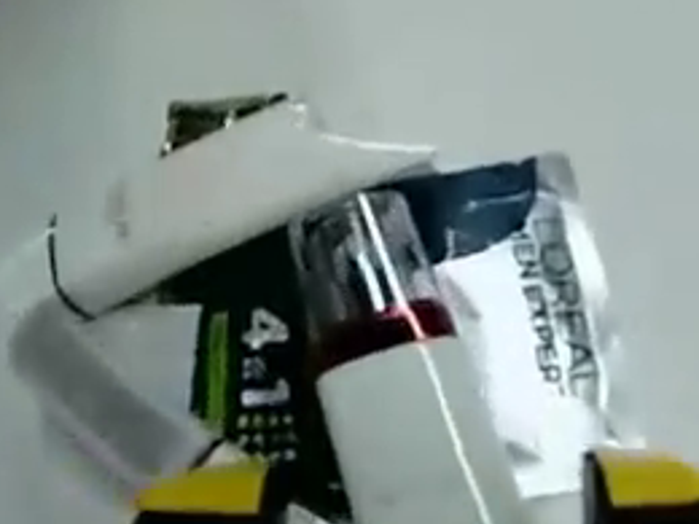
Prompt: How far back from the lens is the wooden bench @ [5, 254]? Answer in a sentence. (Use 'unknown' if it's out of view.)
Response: unknown

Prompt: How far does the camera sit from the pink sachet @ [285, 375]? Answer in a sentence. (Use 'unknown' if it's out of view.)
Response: unknown

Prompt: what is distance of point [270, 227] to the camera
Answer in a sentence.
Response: The distance between the camera and point [270, 227] comes out to 193 millimeters.

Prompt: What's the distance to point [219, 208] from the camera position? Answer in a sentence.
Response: The range from the camera to point [219, 208] is 187 millimeters.

